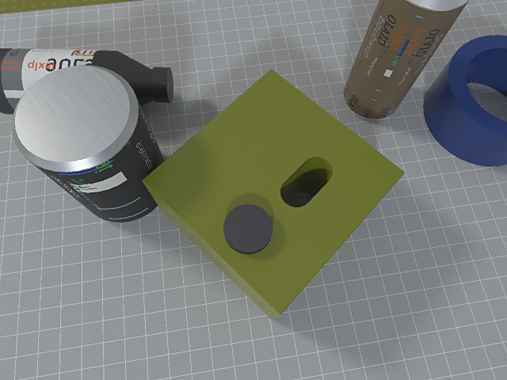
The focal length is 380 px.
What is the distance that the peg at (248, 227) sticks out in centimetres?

0.7

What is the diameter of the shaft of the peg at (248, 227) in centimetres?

3.1

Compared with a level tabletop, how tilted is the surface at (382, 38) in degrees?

90

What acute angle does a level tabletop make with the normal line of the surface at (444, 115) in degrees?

0

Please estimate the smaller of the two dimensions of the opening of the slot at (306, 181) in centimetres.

2.1

